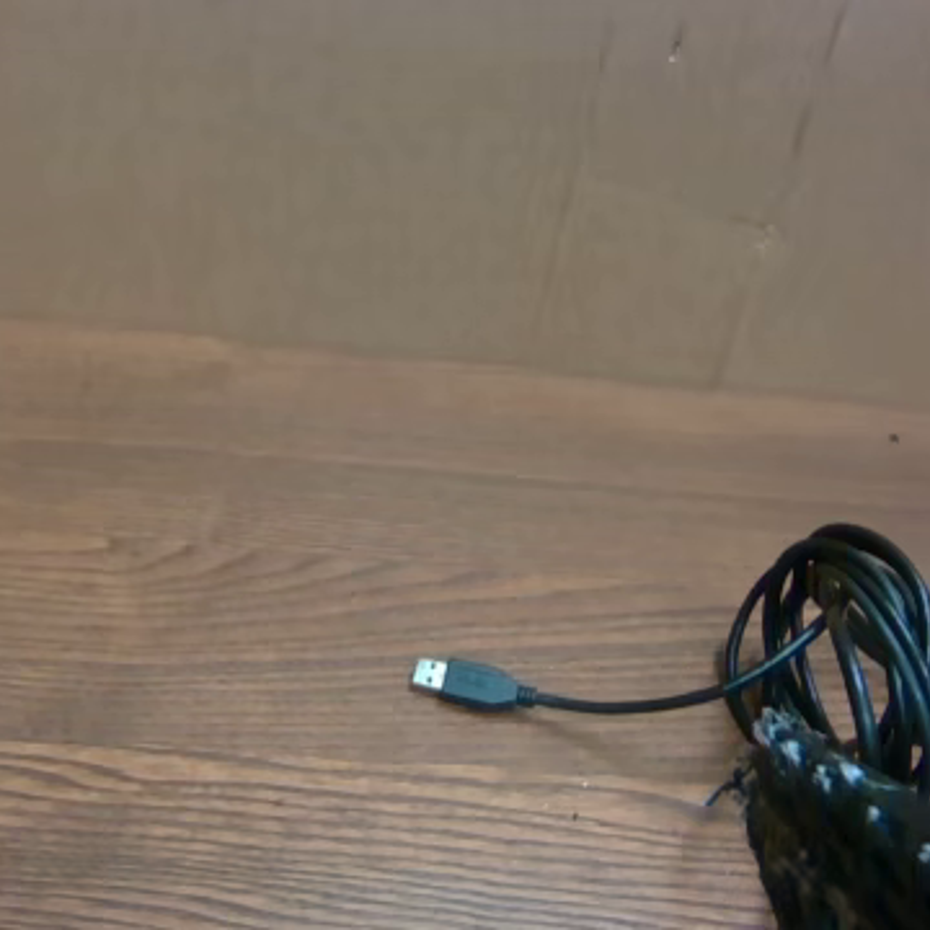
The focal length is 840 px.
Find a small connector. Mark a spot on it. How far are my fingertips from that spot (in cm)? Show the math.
Where the fingertips would meet: at (345, 764), depth ≈ 9.5 cm
Small connector: at (474, 685), depth ≈ 32.9 cm
Ahead = object depth − fingertip depth = 32.9 − 9.5 = 23.4 cm
Right of the fingertips ≈ 4.8 cm
Down from the fingertips ≈ 5.2 cm
Distance = √(ahead² + right² + down²) = √(23.4² + 4.8² + 5.2²) = 24.4 cm
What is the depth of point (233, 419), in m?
0.511
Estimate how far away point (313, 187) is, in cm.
56.5
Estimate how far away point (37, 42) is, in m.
0.519
